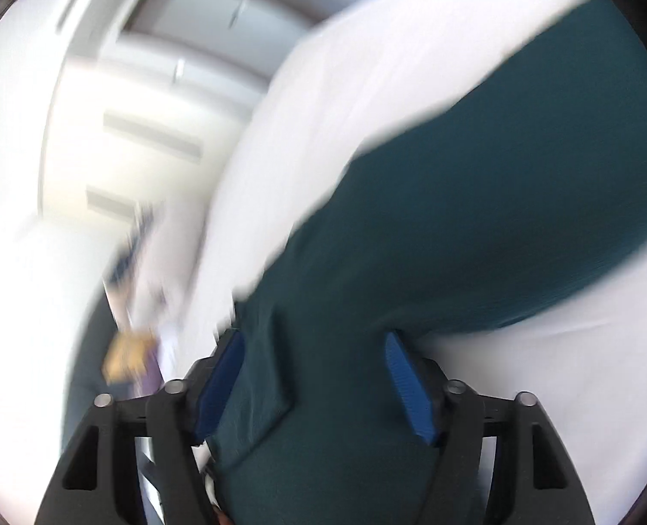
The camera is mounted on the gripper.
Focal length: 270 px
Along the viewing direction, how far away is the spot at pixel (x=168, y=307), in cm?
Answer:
about 121.5 centimeters
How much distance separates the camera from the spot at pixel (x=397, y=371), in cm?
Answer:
about 10.1 centimeters
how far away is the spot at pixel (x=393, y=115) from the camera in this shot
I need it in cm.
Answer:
about 21.3 centimeters
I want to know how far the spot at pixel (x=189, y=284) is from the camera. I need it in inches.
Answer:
about 44.6 inches
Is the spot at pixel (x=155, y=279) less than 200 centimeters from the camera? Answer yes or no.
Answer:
yes
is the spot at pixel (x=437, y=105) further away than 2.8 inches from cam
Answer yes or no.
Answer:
yes
